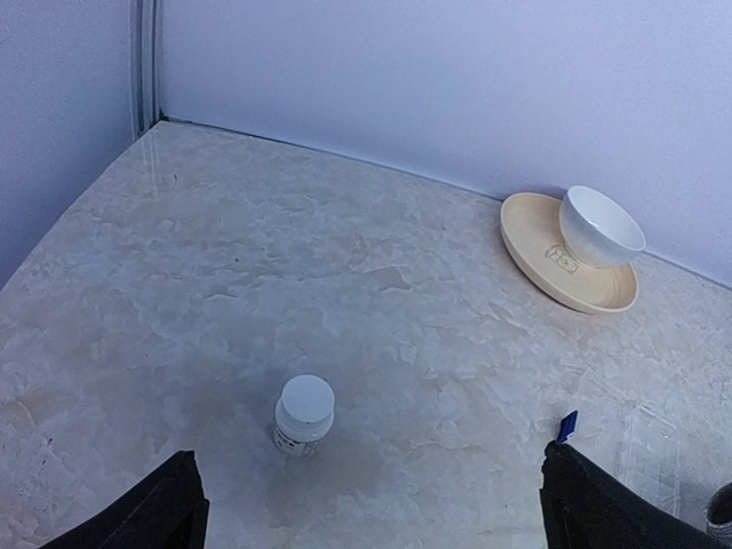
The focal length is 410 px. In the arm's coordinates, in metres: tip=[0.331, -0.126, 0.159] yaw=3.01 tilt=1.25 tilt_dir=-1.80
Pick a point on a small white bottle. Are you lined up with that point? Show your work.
Small white bottle: pixel (305, 405)
Going straight down, the gripper lands at: (304, 542)
Gap right in the image ≈ -0.009 m
Gap up in the image ≈ 0.064 m
Image right, in the arm's axes = (cos(yaw), sin(yaw)) = (cos(3.01), sin(3.01)) = (-0.991, 0.131)
Image up, in the arm's axes = (-sin(yaw), cos(yaw)) = (-0.131, -0.991)
Move = gap right × image right + gap up × image up = -0.009 × (-0.991, 0.131) + 0.064 × (-0.131, -0.991) = (0.001, -0.065) m
Goal = tip + move = (0.331, -0.126) + (0.001, -0.065) = (0.332, -0.191) m
Distance to move = √(0.001² + (-0.065)²) = 0.065 m
Lined up (within 0.02 m)? 0.065 ≥ 0.02, so no
